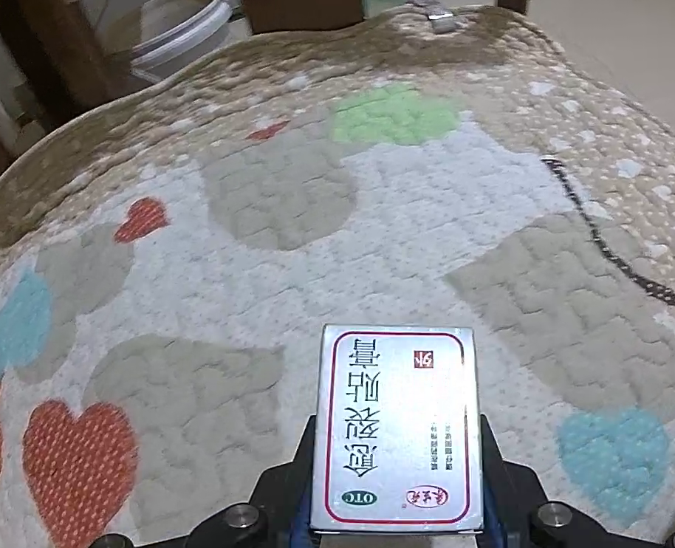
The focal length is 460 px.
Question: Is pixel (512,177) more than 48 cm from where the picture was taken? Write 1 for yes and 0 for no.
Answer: 0

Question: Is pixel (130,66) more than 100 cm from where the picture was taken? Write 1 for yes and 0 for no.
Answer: 0

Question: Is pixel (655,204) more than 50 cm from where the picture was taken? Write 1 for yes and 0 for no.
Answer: 0

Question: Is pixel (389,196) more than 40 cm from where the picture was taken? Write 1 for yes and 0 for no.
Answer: 0

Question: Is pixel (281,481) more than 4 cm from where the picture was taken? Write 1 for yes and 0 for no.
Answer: 1

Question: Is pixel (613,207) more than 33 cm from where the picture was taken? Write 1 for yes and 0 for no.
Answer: 0

